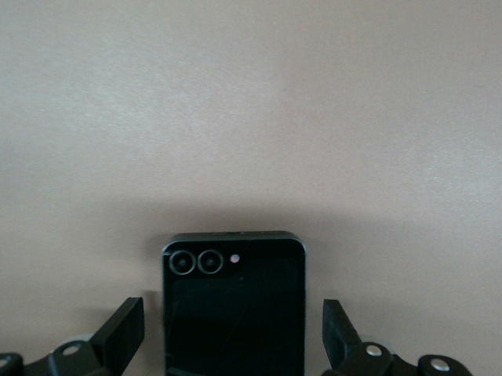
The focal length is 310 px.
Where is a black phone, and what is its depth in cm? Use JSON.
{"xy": [234, 285], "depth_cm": 14.1}
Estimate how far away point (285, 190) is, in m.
0.164
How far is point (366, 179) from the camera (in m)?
0.168
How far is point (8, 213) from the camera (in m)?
0.151
